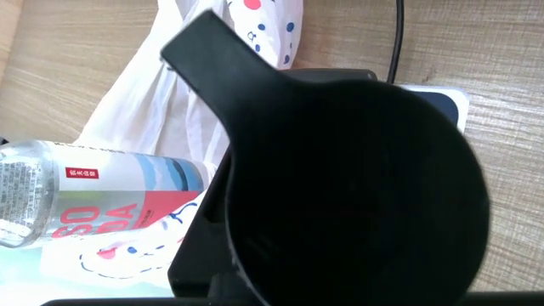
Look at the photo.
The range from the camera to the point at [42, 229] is 13.7 cm.
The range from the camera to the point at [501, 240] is 16.7 cm.
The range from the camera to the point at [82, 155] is 15.3 cm.
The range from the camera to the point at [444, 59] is 19.3 cm.
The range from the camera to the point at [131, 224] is 17.5 cm.
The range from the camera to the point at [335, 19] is 23.3 cm.
